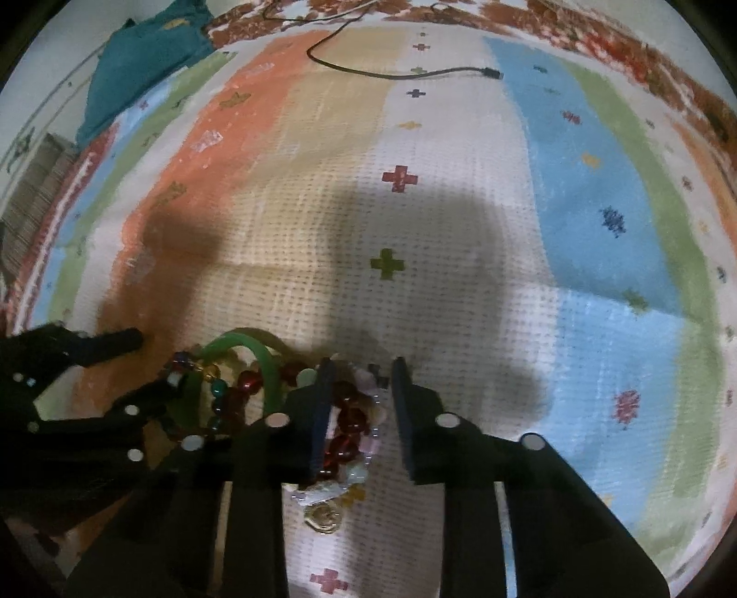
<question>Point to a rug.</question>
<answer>(599, 207)</answer>
